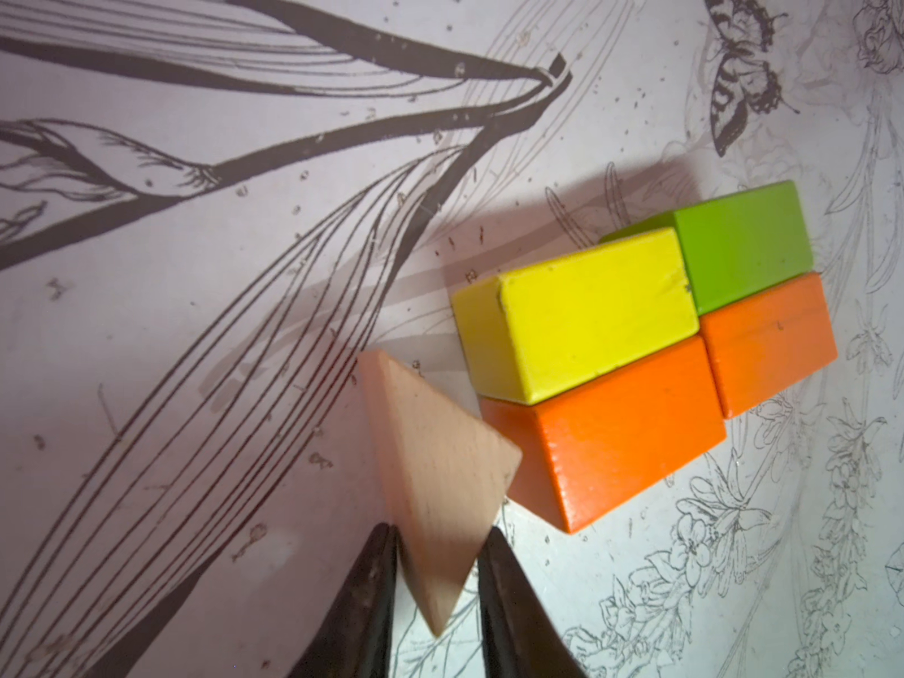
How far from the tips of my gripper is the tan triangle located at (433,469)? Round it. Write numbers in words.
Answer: One inch
